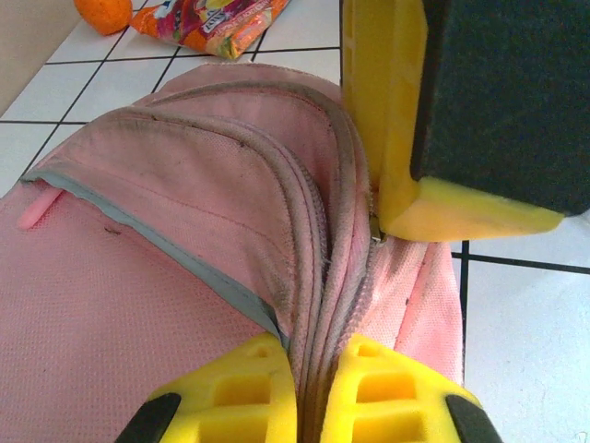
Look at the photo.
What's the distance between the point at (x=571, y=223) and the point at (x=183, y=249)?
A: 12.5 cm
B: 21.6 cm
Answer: B
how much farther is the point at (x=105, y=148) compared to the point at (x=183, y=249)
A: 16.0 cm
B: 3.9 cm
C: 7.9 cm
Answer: B
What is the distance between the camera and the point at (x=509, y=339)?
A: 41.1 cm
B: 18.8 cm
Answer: B
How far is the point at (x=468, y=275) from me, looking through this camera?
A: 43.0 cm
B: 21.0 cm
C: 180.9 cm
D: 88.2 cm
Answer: B
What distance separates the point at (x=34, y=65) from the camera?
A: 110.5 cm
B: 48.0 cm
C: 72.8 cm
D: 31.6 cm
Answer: B
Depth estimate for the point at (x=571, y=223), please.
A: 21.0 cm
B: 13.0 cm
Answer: A
